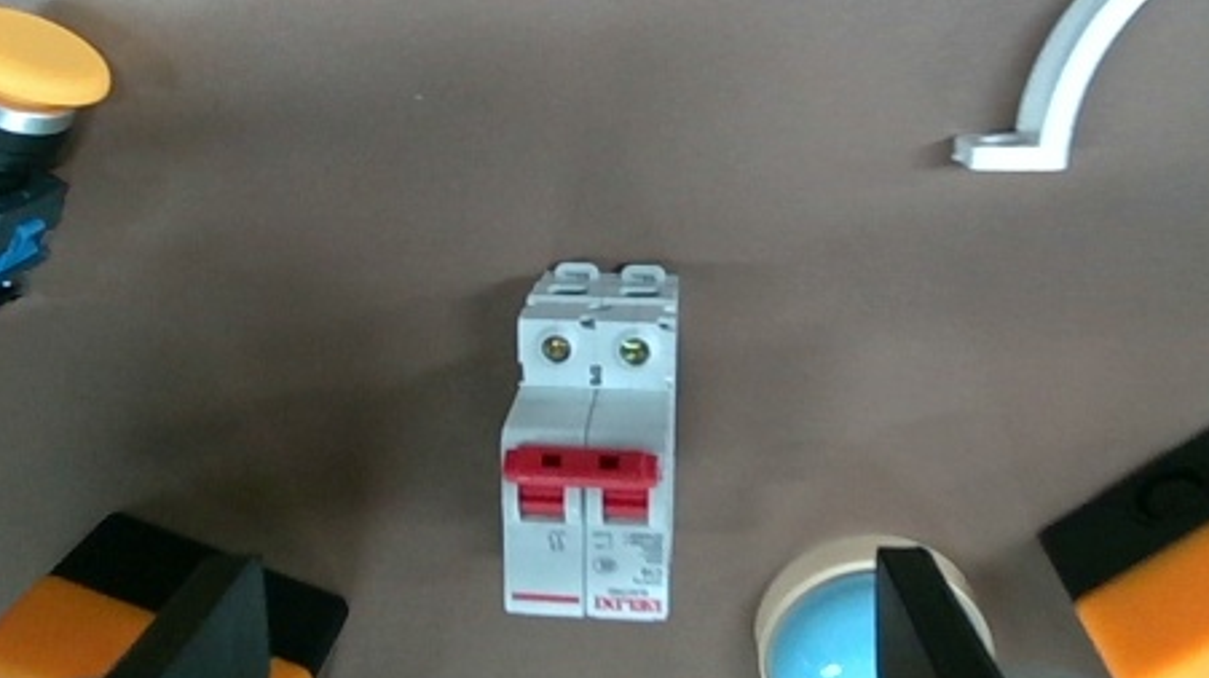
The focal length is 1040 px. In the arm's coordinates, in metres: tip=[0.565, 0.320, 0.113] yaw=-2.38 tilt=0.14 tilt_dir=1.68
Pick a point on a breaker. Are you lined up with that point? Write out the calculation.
Breaker: pixel (588, 435)
Going straight down, the gripper lands at: (610, 404)
Offset right in the picture ≈ -0.004 m
Offset up in the picture ≈ -0.004 m
Picture right, in the arm's axes = (cos(yaw), sin(yaw)) = (cos(-2.38), sin(-2.38)) = (-0.724, -0.690)
Picture up, in the arm's axes = (-sin(yaw), cos(yaw)) = (0.690, -0.724)
Move = offset right × picture right + offset up × picture up = -0.004 × (-0.724, -0.690) + (-0.004) × (0.690, -0.724) = (0.000, 0.006) m
Target = tip + move = (0.565, 0.320) + (0.000, 0.006) = (0.565, 0.326) m
Length of the move = √(0.000² + 0.006²) = 0.006 m
Lined up (within 0.02 m)? 0.006 < 0.02, so yes
